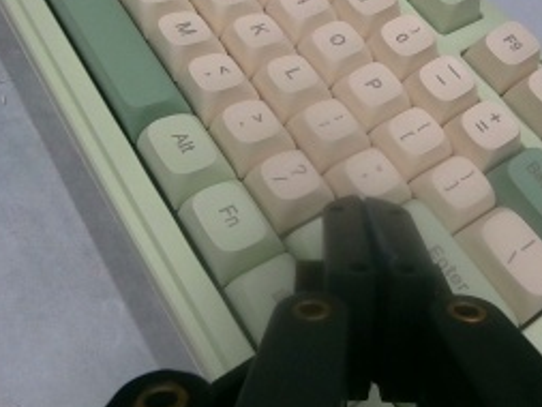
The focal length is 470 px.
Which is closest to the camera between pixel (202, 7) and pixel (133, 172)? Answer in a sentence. Pixel (133, 172) is the nearer one.
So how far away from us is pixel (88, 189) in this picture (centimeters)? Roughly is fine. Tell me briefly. 14 centimetres from the camera.
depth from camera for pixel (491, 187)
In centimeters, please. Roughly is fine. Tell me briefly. Approximately 12 centimetres.
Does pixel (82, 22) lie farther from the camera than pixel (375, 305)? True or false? true
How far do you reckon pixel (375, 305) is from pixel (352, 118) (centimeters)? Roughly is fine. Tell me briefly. About 6 centimetres.
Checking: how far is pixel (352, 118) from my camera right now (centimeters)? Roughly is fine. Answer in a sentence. Its depth is about 13 centimetres.
